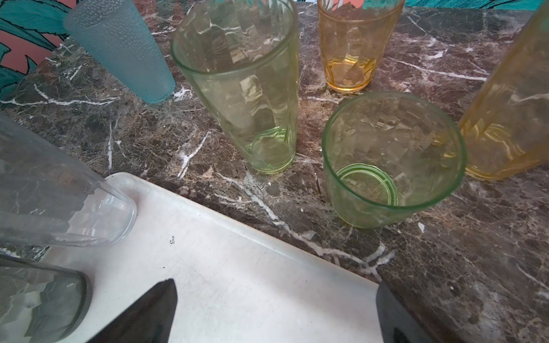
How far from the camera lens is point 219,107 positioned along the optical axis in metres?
0.145

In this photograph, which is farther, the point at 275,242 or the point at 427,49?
the point at 427,49

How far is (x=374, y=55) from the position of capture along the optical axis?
0.231 meters

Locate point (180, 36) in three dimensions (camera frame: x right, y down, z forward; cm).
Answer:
(-6.2, -8.3, 13.8)

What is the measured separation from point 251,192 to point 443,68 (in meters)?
0.282

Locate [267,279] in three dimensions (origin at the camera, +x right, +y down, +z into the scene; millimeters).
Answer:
(-6, 93, 192)

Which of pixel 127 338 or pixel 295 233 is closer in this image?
pixel 127 338

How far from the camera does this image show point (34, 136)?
0.521 ft

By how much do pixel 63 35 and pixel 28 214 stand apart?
0.593 m

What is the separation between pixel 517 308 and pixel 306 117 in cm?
24.2

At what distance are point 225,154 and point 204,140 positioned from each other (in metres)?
0.041

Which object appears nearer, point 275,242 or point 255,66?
point 255,66

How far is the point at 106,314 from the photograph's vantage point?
20.2 cm

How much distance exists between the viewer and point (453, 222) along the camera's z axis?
0.624 feet

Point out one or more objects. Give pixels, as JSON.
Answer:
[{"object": "tall green glass", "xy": [253, 94]}]

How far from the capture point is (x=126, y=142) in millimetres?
302

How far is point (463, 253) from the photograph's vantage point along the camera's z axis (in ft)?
0.586

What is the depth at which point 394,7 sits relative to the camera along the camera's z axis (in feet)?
0.632
